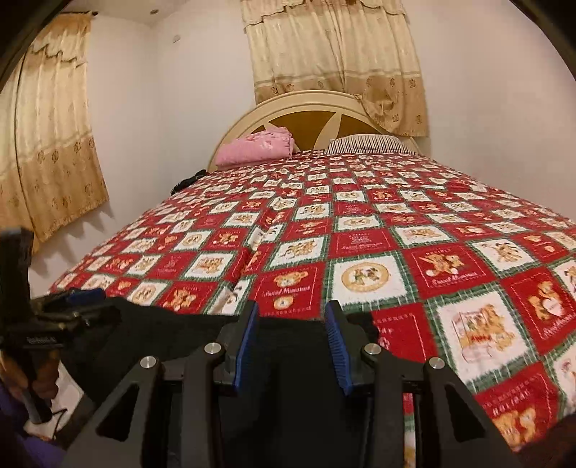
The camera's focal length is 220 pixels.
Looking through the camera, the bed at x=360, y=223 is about 15.3 inches away.
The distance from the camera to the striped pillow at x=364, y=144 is 54.3 inches.
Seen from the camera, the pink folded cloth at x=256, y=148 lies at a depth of 56.9 inches.
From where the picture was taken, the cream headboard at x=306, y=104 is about 61.2 inches away.
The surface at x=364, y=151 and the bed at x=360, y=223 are 47.3 inches apart.
